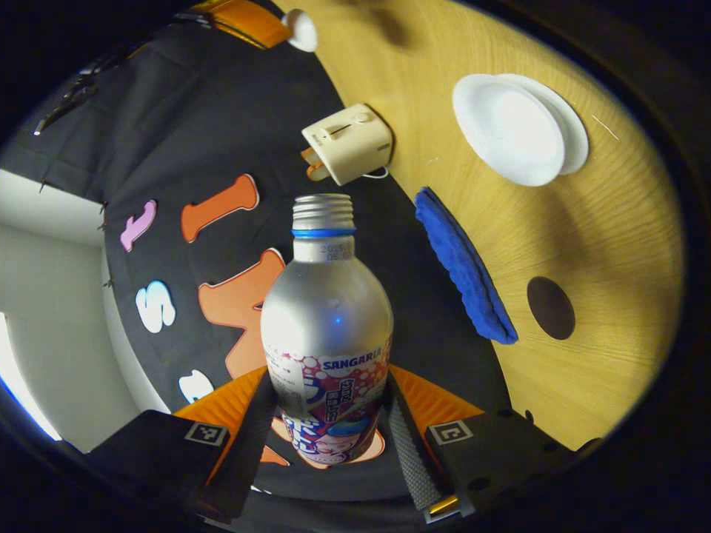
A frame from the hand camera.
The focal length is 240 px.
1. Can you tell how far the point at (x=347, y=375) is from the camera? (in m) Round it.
0.09
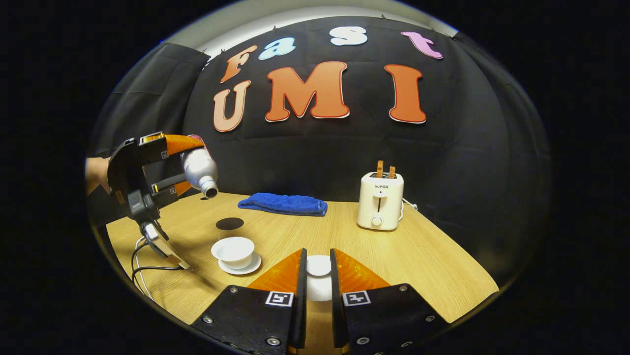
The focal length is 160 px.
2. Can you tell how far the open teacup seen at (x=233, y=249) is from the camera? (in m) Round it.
0.24
